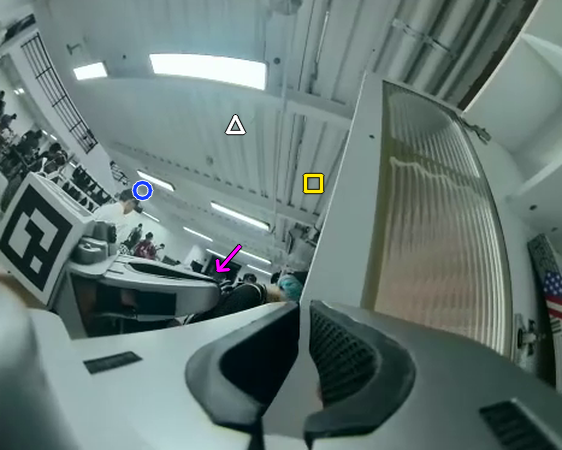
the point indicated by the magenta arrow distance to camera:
4.36 m
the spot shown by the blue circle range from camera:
4.15 m
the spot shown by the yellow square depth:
2.31 m
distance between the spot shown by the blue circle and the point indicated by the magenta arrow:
2.81 m
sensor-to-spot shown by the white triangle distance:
1.94 m
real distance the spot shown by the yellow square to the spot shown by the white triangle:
1.21 m
